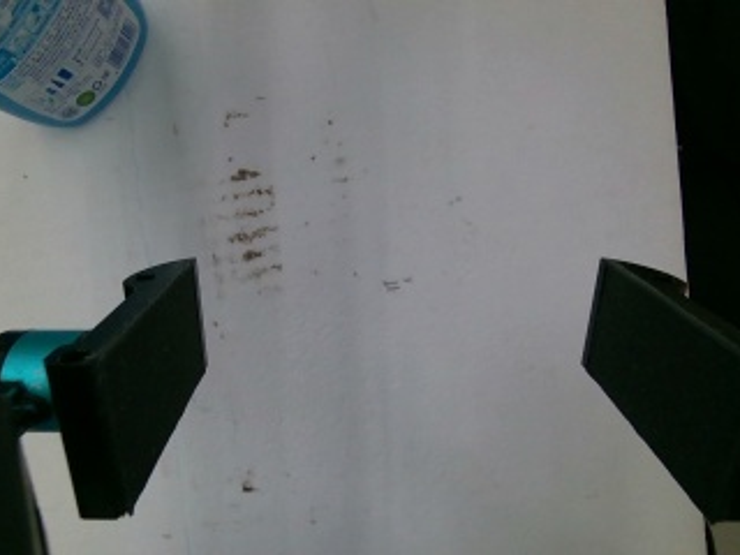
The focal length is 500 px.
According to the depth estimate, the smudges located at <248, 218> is 28 cm from the camera.
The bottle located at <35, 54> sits 22 cm from the camera.
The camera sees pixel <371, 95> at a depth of 28 cm.
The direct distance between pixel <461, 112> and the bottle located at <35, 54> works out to 21 cm.
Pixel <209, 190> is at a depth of 28 cm.
